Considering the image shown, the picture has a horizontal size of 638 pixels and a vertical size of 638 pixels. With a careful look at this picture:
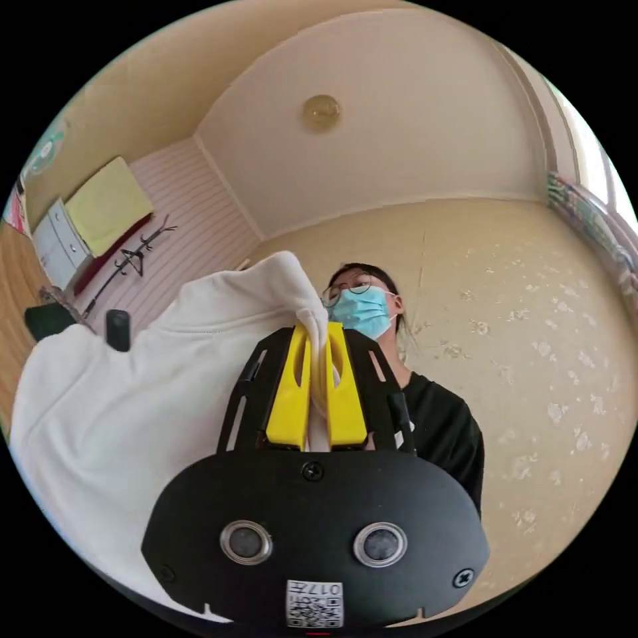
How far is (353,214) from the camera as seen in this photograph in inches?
88.22

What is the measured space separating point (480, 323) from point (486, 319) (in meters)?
0.040

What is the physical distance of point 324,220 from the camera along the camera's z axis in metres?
2.582

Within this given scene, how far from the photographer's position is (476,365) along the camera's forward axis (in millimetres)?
541

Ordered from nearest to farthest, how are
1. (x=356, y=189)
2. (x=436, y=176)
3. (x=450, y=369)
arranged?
(x=450, y=369), (x=436, y=176), (x=356, y=189)

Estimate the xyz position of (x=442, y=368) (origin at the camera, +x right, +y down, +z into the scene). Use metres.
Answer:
(0.444, 0.157, 0.605)

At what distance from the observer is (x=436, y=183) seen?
1.458 metres

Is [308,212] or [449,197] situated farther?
[308,212]

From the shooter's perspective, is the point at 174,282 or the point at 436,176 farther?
the point at 174,282

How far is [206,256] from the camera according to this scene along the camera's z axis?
268.5 cm

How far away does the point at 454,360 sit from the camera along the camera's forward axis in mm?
600

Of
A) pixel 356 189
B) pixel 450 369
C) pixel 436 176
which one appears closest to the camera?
pixel 450 369

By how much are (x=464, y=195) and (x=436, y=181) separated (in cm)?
35.0

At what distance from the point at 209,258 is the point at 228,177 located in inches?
60.34

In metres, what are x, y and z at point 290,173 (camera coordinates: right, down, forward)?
(-0.464, -2.168, 2.120)

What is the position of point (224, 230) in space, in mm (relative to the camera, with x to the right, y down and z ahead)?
(-1765, -1703, 2844)

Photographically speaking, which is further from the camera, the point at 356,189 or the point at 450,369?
the point at 356,189

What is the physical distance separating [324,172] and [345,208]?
0.571 m

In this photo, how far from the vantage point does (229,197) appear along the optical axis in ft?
9.001

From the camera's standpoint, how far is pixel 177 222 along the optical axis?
7.053 feet

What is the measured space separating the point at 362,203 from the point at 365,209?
0.093 meters

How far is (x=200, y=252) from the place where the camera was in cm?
258.1

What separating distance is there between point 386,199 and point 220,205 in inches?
109.47
